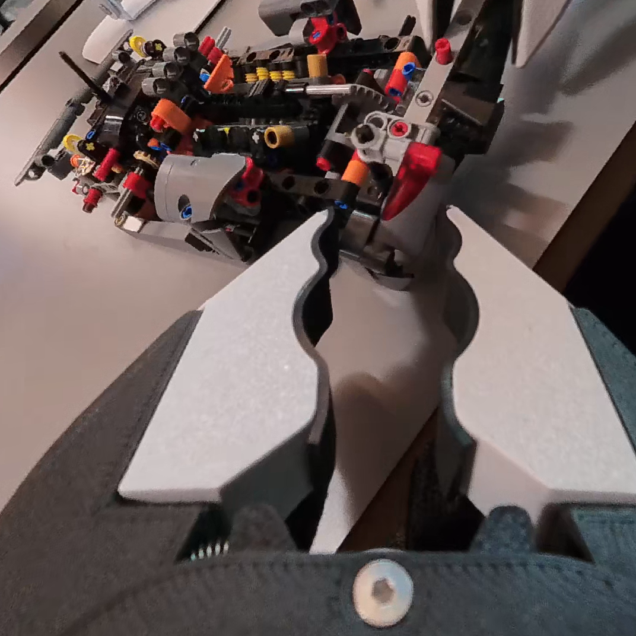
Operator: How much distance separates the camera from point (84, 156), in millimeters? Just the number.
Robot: 272
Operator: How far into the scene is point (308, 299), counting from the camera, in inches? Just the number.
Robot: 3.9
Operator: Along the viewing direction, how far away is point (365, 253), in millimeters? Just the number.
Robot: 137
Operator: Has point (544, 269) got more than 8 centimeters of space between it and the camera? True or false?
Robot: true
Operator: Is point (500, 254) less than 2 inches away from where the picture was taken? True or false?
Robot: false
